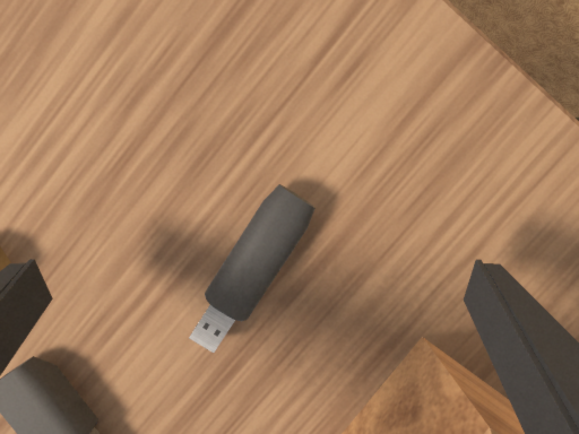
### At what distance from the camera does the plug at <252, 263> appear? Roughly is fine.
Roughly 11 centimeters from the viewpoint.

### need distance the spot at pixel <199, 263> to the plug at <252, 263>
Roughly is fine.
Roughly 2 centimeters.

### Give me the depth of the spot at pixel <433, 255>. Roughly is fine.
It's about 12 centimeters away.

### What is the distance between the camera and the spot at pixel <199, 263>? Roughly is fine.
The depth is 12 centimeters.

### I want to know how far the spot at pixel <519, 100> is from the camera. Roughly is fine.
11 centimeters, roughly.

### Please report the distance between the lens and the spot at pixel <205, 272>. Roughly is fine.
I'd estimate 12 centimeters.

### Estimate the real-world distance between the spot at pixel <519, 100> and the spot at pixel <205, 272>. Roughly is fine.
Somewhere around 10 centimeters.

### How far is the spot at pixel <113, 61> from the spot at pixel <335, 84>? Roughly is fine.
Roughly 6 centimeters.

